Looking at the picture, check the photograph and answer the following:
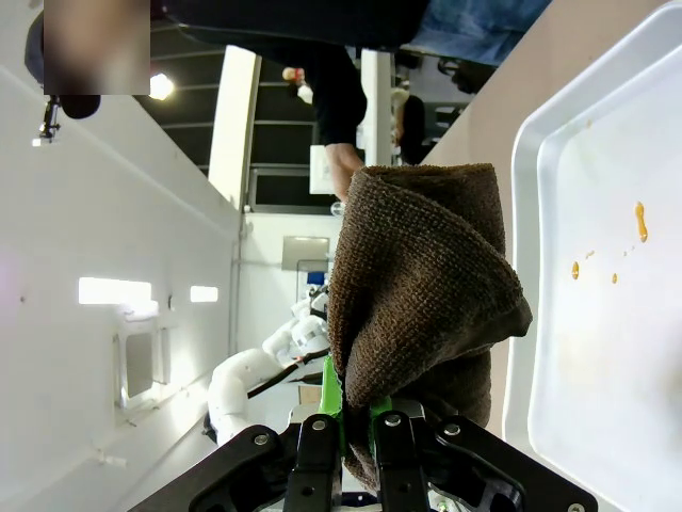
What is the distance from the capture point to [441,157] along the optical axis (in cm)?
74.5

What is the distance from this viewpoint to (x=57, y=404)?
5.550 feet

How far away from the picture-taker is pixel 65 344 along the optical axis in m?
1.849

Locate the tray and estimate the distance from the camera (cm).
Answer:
[528, 192], 37.9 cm

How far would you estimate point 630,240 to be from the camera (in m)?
0.237

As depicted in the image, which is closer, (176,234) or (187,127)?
(176,234)

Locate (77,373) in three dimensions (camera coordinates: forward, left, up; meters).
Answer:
(1.934, 1.617, -0.672)

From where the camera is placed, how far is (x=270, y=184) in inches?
219.36

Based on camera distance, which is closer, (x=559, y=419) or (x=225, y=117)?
(x=559, y=419)

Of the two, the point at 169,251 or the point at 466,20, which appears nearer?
the point at 466,20

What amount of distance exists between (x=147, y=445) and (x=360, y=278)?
3.424 m

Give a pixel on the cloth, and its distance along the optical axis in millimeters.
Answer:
(426, 300), 101 millimeters

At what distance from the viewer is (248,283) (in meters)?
5.523

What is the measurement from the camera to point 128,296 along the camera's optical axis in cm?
264.9

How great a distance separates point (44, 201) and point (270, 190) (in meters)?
4.028

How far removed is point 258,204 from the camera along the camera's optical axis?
555.8cm

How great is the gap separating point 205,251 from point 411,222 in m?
4.609

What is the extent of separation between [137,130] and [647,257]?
10.516ft

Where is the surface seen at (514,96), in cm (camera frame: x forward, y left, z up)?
(42.9, -21.9, 21.2)
